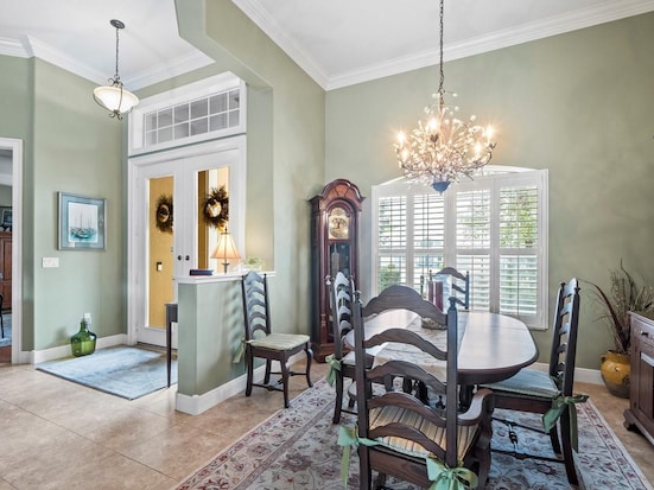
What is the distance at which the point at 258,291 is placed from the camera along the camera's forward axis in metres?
3.21

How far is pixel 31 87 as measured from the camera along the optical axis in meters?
3.92

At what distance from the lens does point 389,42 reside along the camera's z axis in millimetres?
3833

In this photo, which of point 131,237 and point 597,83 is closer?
point 597,83

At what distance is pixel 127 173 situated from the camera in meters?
4.72

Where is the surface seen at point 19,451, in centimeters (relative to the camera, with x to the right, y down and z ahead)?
(-200, 134, 208)

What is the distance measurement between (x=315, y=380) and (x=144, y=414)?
1.54m

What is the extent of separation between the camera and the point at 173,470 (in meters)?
1.91

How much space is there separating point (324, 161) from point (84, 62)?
3267 millimetres

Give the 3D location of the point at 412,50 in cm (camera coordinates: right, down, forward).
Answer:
(99, -226, 399)

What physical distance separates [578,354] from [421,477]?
3.01 meters

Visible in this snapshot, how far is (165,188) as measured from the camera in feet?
14.9

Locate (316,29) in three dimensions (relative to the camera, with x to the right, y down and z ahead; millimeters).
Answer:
(-118, -2283, 3618)

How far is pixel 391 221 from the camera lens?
4187 mm

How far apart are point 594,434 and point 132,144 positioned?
19.2ft

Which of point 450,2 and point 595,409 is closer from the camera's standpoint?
point 595,409

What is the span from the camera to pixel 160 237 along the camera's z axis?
15.1 feet

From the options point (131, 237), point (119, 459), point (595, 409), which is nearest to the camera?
point (119, 459)

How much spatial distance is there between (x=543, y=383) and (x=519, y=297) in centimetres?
176

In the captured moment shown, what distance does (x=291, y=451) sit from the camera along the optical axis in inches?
83.2

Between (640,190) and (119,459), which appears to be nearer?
(119,459)

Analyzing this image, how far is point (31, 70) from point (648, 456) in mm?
6689

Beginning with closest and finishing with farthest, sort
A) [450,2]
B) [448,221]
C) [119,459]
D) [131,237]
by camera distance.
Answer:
[119,459] < [450,2] < [448,221] < [131,237]
